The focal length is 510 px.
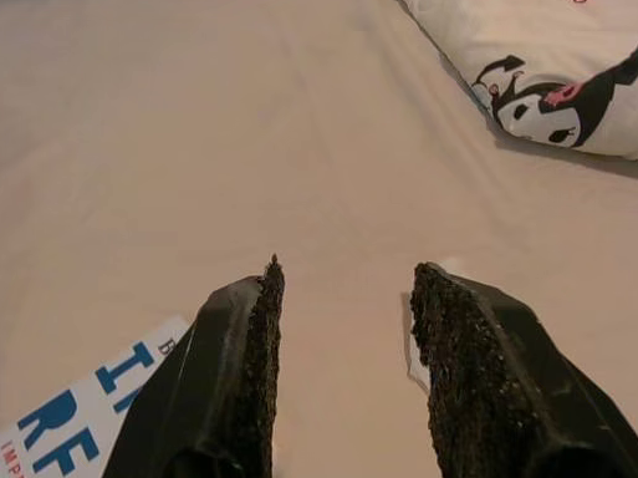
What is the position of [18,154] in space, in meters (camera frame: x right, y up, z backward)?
(-0.319, 0.089, -0.522)

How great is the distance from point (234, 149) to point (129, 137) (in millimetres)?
118

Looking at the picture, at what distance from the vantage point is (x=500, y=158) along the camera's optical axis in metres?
0.49

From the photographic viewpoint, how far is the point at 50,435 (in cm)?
33.0

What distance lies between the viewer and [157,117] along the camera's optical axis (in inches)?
21.72

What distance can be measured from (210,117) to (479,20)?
0.31m

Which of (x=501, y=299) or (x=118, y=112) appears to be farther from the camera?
(x=118, y=112)

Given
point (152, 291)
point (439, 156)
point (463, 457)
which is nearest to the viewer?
point (463, 457)

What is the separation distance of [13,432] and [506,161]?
462 mm

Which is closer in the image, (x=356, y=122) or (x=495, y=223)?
(x=495, y=223)

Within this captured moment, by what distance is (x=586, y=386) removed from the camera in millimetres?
66

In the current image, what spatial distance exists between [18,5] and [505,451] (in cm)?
98.2

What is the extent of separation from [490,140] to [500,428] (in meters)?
0.47

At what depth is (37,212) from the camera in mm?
469

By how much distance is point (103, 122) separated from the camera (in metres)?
0.55

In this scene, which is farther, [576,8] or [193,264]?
[576,8]

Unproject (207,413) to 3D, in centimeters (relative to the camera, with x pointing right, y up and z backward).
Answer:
(-1.4, -2.1, -6.0)

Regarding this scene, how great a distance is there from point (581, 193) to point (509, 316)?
1.415 feet

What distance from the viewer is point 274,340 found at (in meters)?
0.10

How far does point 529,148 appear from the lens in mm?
492

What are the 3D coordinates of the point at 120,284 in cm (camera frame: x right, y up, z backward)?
(-16.6, -3.8, -41.5)

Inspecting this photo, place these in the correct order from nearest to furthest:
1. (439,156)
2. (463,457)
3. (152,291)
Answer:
(463,457)
(152,291)
(439,156)

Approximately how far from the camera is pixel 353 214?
1.488 feet
